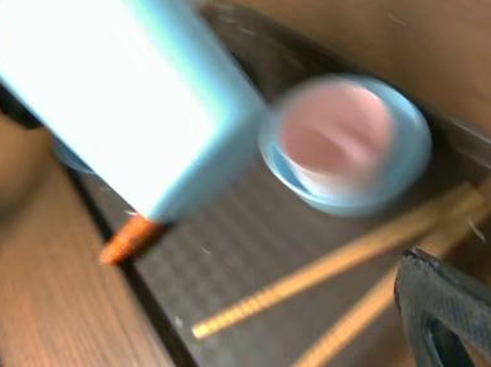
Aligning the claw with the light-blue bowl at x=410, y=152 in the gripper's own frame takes 16.4 cm to the right and 6.7 cm down.
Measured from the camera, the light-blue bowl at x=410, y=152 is 30.5 cm away.
